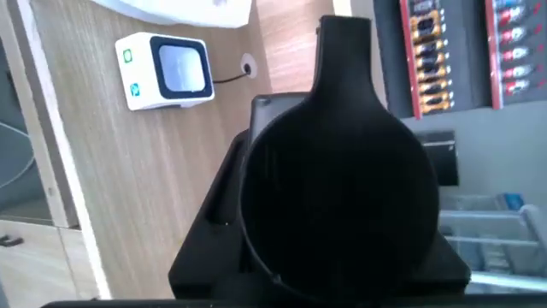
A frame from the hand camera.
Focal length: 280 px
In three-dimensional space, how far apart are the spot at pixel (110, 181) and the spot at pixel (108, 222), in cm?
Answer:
4.8 centimetres
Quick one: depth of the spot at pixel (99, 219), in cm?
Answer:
32.7 centimetres
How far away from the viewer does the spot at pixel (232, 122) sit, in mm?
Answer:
500 millimetres
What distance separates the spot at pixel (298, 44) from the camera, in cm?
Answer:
57.5 centimetres
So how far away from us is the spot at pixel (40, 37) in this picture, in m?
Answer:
0.292 metres
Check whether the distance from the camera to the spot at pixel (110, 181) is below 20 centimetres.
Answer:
No
